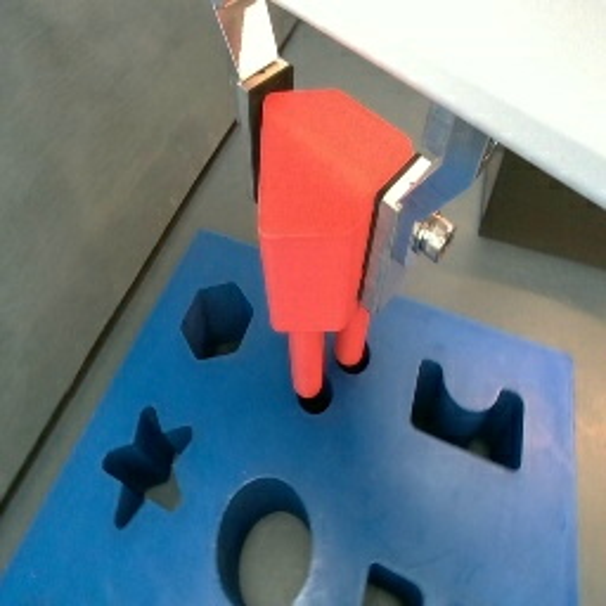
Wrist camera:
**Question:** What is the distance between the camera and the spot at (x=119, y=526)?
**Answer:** 173 mm or so.

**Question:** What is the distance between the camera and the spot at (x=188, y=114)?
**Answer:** 356 mm or so.

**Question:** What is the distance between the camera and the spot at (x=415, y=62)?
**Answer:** 73 mm or so.

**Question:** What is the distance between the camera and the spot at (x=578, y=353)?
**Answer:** 242 mm or so.

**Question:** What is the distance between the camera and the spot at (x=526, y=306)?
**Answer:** 261 mm or so.

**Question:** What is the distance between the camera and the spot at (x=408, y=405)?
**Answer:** 184 mm or so.

